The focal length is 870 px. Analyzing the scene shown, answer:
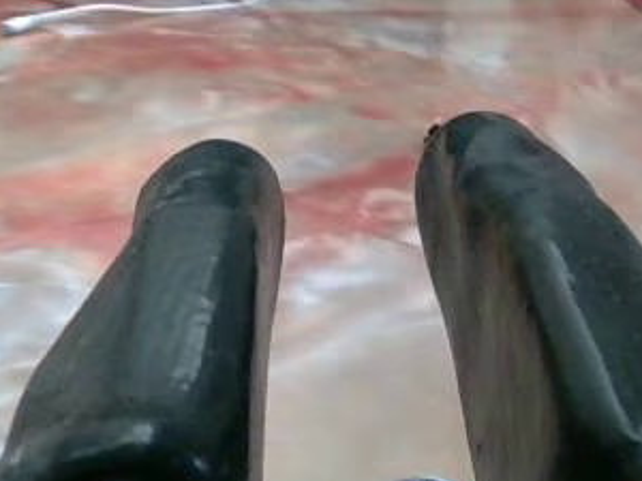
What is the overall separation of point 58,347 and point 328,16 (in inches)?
26.96

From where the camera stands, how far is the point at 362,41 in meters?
0.66

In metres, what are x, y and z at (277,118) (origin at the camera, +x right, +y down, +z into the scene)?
(-0.026, -0.071, 0.506)

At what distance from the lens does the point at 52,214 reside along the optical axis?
392 mm

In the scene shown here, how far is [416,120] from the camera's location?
19.96 inches

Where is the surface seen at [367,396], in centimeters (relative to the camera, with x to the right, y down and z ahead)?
(1.4, 5.0, 27.3)

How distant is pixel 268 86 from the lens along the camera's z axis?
1.844ft

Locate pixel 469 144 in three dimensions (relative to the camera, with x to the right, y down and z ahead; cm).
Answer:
(1.5, -1.0, 9.0)

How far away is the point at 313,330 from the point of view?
309 mm

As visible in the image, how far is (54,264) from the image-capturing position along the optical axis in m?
0.35

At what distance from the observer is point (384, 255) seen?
14.09 inches

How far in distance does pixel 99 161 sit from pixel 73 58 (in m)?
0.19

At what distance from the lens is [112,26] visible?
0.69 m

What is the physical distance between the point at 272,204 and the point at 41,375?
0.092ft

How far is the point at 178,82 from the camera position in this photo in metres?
0.56

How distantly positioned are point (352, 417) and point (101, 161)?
0.793 feet

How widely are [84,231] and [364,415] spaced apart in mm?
172

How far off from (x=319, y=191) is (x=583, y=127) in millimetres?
179
